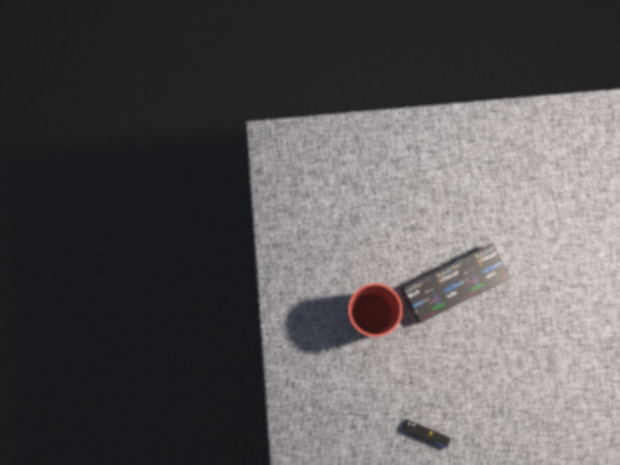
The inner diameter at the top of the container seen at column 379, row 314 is 60mm.
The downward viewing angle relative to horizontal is 82°.
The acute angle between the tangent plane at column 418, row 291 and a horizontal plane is 0°.
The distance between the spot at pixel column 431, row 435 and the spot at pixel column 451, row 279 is 205mm.
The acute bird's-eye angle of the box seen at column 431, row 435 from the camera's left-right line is 23°.
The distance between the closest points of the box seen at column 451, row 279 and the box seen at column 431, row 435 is 127mm.
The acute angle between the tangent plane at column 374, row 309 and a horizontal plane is 0°.
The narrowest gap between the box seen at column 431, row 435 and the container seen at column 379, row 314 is 116mm.
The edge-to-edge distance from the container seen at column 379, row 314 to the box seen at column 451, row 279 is 20mm.
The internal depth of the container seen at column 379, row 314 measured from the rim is 109mm.
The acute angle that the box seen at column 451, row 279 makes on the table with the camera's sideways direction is 26°.
